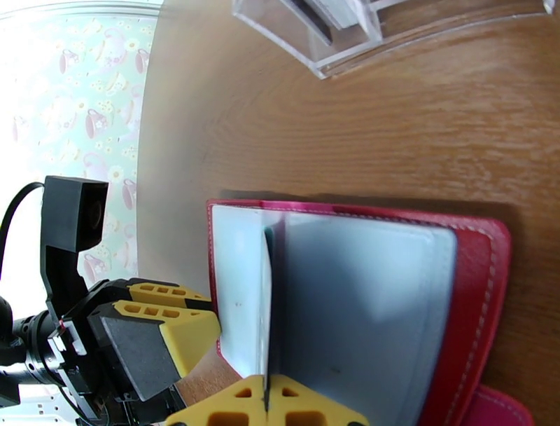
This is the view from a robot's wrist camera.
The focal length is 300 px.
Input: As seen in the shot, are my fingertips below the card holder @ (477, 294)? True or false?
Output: True.
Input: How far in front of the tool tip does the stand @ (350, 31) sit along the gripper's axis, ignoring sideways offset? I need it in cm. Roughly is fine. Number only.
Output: 5
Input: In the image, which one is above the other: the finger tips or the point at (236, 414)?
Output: The finger tips.
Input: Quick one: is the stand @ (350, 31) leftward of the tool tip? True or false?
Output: False.
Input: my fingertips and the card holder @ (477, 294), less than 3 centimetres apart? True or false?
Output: False.
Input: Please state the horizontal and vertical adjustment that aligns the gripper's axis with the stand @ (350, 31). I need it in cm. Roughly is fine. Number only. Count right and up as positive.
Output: 2, 11
